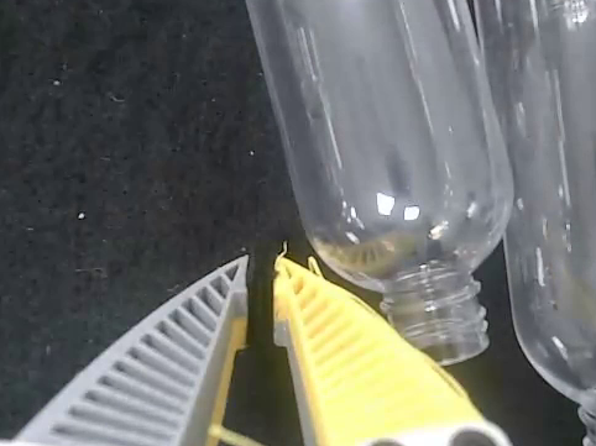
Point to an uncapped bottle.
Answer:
[375, 103]

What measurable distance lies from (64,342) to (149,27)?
3.11 inches

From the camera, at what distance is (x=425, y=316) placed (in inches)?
4.48

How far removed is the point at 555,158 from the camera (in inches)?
5.05

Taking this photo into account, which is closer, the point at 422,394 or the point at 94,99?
the point at 422,394

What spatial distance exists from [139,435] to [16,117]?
0.09 metres

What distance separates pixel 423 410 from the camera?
0.282ft

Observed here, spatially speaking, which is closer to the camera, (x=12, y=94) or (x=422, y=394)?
(x=422, y=394)

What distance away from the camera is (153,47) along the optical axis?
0.14 m

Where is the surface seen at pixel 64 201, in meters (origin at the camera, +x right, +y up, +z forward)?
(-0.057, 0.005, 0.138)

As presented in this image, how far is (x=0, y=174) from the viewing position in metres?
0.14

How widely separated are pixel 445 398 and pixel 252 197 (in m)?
0.07

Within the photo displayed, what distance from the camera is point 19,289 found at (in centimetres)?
13.8

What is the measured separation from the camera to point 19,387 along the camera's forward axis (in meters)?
0.14

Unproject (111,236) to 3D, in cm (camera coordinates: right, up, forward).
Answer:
(-4.5, -0.3, 13.8)

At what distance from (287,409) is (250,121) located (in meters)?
0.07

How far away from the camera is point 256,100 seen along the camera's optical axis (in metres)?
0.14

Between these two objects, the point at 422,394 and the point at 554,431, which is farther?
the point at 554,431
